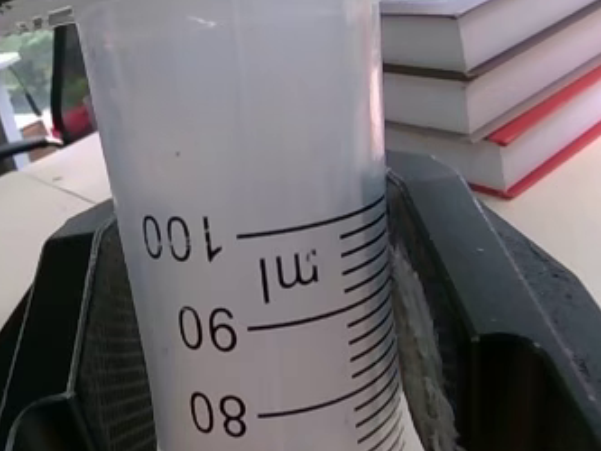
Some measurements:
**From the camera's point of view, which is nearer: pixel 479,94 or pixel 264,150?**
Looks like pixel 264,150.

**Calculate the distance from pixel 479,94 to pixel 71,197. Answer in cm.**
Straight line: 33.5 cm.

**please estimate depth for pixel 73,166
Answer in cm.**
63.2 cm.

